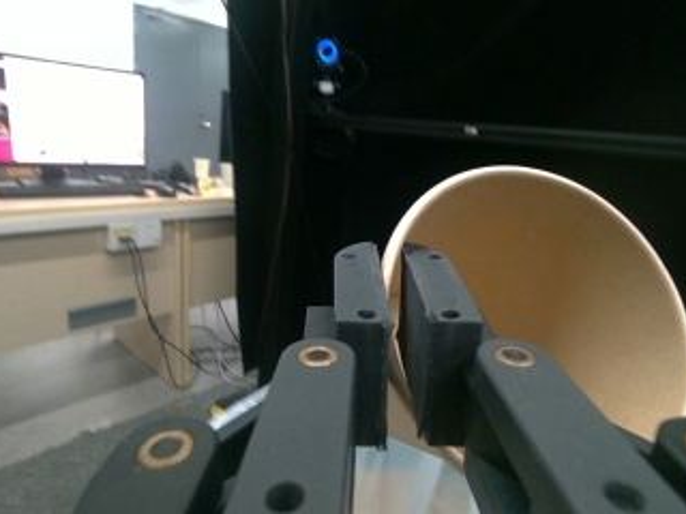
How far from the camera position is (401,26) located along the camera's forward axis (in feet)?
4.265

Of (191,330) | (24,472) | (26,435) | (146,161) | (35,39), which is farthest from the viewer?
(35,39)

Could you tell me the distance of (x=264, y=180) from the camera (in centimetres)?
149.4

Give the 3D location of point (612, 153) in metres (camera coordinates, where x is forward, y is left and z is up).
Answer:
(0.970, -0.561, 0.217)

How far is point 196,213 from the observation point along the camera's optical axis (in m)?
1.634

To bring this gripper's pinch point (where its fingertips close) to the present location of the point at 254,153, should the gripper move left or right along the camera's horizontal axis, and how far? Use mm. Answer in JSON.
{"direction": "left", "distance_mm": 285}

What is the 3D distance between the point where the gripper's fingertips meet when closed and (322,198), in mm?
1462

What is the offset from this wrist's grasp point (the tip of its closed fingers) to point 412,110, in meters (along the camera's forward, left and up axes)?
(1.200, -0.187, 0.422)

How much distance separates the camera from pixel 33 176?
1606 millimetres

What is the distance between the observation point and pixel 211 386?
1808mm

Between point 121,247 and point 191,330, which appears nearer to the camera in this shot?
point 121,247

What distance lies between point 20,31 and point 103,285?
3.077 meters

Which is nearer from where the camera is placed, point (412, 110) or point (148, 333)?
point (412, 110)

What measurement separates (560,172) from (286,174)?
2.598ft

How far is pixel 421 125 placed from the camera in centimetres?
126.7

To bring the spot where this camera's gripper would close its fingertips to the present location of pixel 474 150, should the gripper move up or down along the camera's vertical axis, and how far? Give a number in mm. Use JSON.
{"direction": "up", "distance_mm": 281}

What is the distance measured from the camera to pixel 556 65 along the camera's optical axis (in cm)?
103.8

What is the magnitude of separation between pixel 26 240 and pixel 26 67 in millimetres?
605

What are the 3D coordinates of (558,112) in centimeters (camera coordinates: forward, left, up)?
(104.6, -48.5, 32.6)

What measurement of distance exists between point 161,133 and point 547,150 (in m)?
4.128

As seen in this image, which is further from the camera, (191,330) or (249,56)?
(191,330)

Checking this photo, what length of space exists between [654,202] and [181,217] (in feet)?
4.467

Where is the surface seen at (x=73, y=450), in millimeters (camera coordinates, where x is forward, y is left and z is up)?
(1393, 816, -588)

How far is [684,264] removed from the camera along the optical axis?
92.6 centimetres

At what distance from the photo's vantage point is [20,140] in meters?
1.509

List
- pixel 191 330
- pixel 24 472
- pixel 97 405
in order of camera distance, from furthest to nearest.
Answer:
1. pixel 191 330
2. pixel 97 405
3. pixel 24 472

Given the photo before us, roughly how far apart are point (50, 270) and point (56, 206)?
0.625ft
